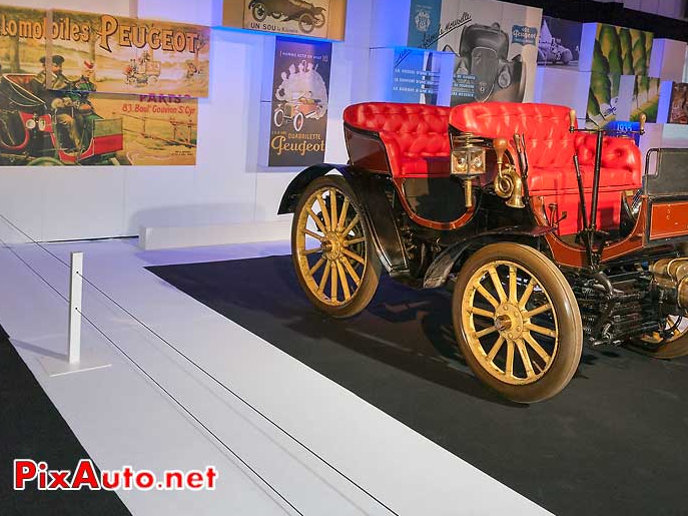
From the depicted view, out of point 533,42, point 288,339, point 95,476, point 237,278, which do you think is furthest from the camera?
point 533,42

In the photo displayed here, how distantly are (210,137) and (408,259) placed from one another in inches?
122

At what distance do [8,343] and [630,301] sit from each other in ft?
9.34

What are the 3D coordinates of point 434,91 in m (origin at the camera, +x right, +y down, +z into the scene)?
(0.88, -1.61, 7.38)

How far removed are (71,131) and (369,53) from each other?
2.92 metres

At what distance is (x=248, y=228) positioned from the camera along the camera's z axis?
6349mm

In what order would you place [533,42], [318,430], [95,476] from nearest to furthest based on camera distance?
1. [95,476]
2. [318,430]
3. [533,42]

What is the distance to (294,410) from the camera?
3075mm

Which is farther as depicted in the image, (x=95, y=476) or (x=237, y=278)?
(x=237, y=278)

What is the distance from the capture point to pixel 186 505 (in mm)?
2355

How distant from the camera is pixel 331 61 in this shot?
6.92 metres

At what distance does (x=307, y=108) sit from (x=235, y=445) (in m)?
4.52

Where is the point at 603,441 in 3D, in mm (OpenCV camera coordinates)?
(978, 691, 2864)

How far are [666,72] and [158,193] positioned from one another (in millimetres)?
7305

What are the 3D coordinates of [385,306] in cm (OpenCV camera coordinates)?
(25, 29, 462)

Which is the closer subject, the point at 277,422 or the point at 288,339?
the point at 277,422

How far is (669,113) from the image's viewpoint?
34.1 feet

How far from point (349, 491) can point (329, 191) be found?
216 cm

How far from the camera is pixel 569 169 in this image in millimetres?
3546

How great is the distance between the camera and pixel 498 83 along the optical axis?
800 centimetres

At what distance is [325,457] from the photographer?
2707mm

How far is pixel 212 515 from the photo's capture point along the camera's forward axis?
90.8 inches

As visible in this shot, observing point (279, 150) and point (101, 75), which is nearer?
point (101, 75)
